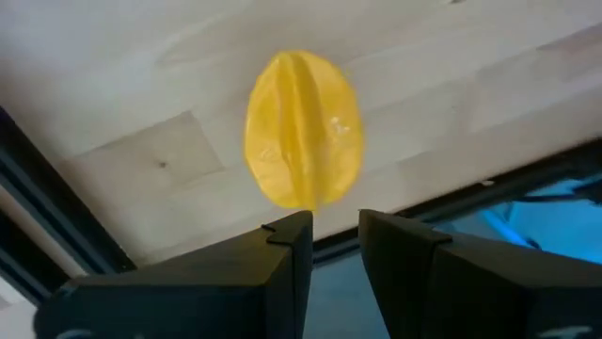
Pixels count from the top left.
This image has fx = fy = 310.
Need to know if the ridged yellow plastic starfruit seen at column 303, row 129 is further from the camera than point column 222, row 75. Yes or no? no
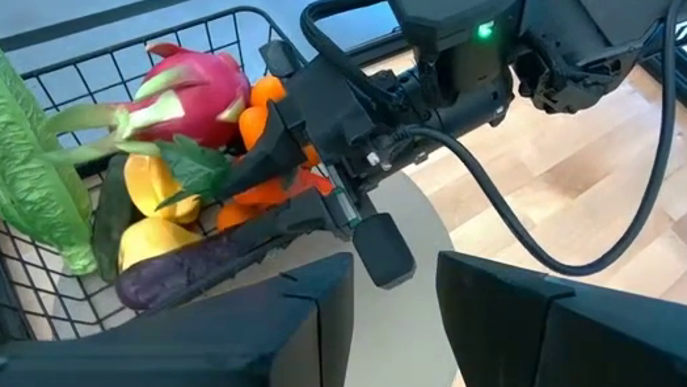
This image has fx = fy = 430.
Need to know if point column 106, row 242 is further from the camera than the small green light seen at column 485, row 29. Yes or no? yes
